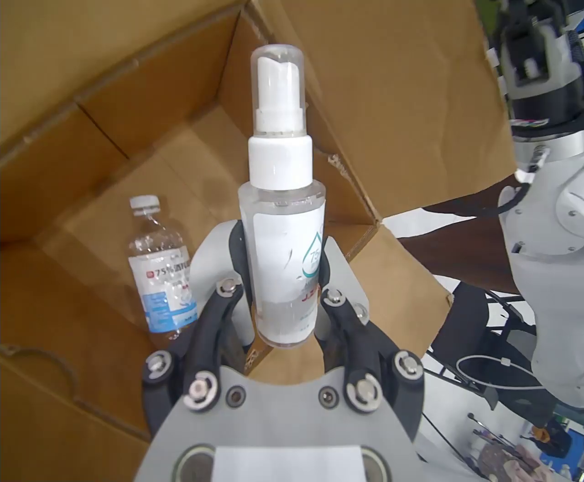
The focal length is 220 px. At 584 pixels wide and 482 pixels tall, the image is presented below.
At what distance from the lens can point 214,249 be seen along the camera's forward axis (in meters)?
0.108

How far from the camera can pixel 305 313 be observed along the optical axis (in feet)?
0.411

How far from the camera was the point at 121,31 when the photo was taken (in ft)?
0.420

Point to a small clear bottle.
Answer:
(160, 269)

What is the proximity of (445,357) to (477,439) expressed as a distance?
172.1 cm

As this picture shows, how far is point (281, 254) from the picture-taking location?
10.4 cm

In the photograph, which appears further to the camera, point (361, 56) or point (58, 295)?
point (58, 295)

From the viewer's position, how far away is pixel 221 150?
0.311 meters

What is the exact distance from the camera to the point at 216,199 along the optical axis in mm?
315

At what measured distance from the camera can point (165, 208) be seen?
289 mm

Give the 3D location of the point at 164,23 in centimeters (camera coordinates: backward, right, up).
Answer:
(-13.4, -8.1, 14.8)

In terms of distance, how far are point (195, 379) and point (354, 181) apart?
217 millimetres

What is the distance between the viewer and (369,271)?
0.228m

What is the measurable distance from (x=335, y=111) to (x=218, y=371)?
0.212m

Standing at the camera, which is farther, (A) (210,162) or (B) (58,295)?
(A) (210,162)

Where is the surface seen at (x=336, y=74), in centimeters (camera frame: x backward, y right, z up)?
(-17.2, 4.3, 13.8)

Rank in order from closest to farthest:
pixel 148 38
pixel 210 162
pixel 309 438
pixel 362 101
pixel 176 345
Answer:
pixel 309 438
pixel 176 345
pixel 148 38
pixel 362 101
pixel 210 162

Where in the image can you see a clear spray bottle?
[284,218]

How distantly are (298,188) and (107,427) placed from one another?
0.737 ft
